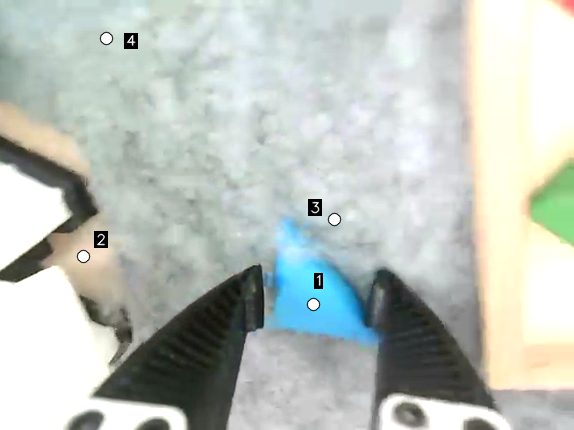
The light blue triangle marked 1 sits 4.7 inches from the camera.
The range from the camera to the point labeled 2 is 5.4 inches.
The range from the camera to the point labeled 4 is 4.0 inches.
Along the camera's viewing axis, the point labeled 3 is 4.4 inches out.
